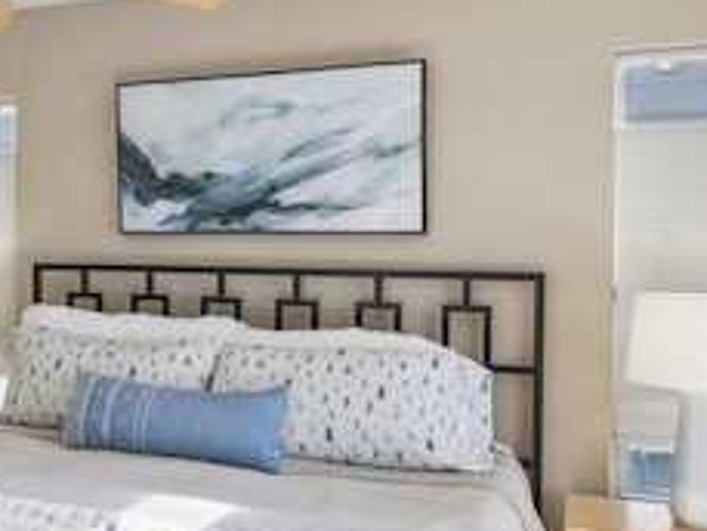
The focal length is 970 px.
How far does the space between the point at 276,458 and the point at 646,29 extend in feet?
6.08

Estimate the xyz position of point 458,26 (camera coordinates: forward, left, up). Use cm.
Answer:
(365, -34, 85)

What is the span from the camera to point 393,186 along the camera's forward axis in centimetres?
370

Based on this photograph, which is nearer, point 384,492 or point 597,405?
point 384,492

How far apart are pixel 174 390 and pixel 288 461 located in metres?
0.42

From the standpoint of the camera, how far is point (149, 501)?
2.54m

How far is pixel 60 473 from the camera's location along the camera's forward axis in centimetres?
274

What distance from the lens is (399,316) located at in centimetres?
369

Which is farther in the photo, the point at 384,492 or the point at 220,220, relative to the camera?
the point at 220,220

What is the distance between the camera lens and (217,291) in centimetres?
386

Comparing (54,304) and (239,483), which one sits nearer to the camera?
(239,483)

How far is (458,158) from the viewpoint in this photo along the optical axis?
3.67 m

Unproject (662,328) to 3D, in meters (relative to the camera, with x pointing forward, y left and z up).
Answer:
(3.05, -0.82, -0.18)

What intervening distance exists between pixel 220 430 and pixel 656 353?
4.09ft

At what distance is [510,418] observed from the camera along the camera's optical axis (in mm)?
3598

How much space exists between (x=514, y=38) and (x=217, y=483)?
1.87 metres

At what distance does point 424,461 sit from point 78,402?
110 cm

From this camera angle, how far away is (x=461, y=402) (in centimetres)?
323

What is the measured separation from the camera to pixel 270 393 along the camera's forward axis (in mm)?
3102

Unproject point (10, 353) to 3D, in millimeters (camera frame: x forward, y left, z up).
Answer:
(3904, 1431, -377)

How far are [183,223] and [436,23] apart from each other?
121 cm
